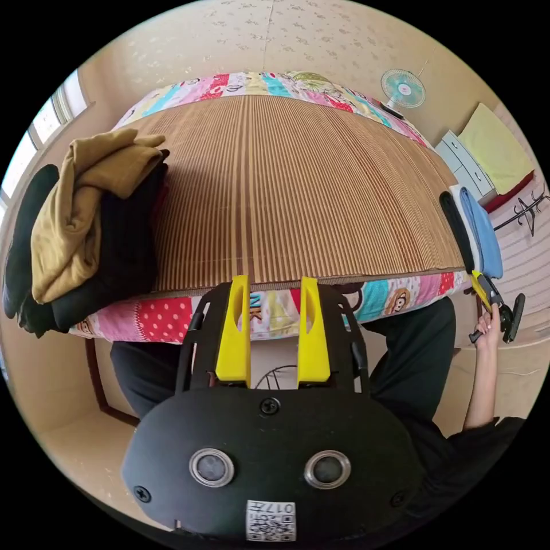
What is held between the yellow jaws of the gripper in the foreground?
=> Nothing
which is nearer, the striped bamboo mat at [298, 183] or the patchwork quilt at [172, 318]
=> patchwork quilt
Point [247, 148] — depth? Give it in cm. Leave out the unit.
=> 28.3
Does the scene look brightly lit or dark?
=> Brightly lit
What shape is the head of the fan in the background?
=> Round
